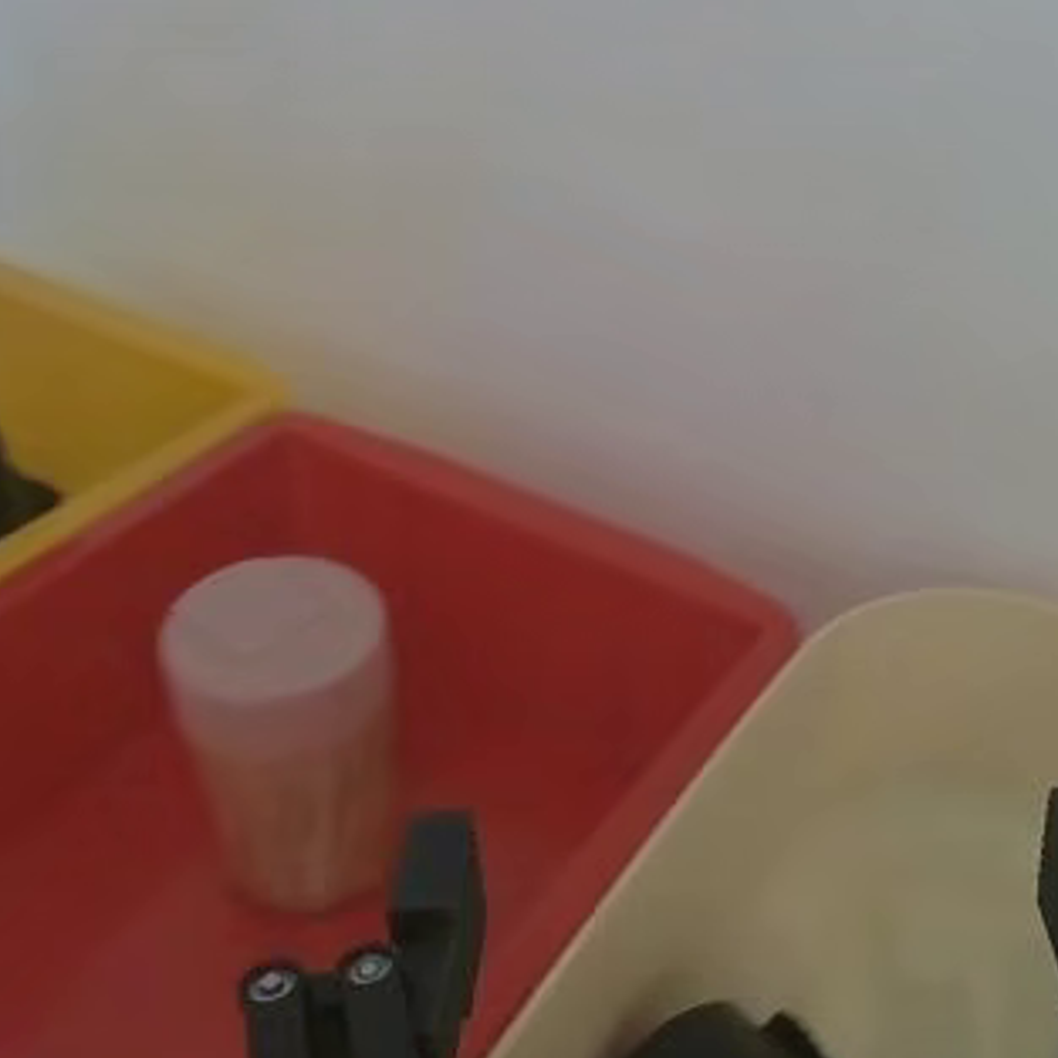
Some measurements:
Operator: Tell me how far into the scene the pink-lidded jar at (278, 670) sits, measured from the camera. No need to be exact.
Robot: Roughly 29cm
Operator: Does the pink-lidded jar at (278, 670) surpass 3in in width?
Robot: No
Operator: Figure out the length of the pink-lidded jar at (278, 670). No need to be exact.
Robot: Roughly 9cm
